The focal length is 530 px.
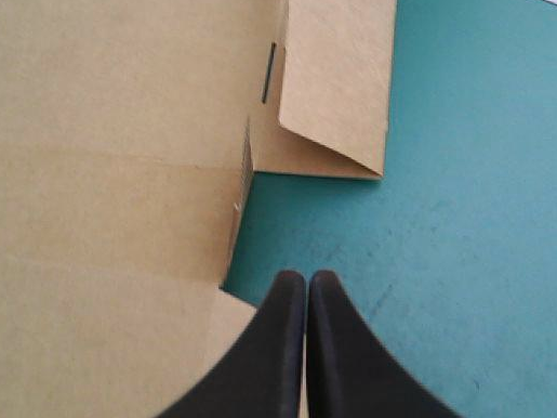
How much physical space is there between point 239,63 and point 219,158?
9.2 cm

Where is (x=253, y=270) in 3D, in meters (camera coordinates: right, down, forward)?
(-0.018, 0.045, 0.402)

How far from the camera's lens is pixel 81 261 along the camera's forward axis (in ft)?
1.37

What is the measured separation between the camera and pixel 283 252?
404mm

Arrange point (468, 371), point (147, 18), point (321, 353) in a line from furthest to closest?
point (147, 18) → point (468, 371) → point (321, 353)

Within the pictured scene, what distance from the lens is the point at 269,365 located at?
82 millimetres

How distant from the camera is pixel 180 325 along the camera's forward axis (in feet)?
1.29

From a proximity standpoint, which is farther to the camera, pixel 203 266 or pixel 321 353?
pixel 203 266

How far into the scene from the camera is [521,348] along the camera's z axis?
1.193 ft

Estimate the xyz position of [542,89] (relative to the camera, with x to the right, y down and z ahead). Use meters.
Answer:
(0.212, -0.096, 0.419)

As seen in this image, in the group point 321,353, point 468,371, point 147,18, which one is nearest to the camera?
point 321,353

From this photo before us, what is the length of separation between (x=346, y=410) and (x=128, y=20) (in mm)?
492

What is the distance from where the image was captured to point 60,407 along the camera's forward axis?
384 millimetres

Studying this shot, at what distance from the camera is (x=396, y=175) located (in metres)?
0.41

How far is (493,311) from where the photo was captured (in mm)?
373

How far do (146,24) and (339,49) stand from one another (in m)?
0.20

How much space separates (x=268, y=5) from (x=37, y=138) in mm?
233

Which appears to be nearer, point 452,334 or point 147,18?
point 452,334

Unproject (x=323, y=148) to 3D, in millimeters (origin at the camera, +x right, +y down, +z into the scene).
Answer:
(37, -48, 427)

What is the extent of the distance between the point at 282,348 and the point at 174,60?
0.43 metres

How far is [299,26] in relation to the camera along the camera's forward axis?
38.0 centimetres

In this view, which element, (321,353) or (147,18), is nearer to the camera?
(321,353)

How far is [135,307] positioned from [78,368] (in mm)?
54
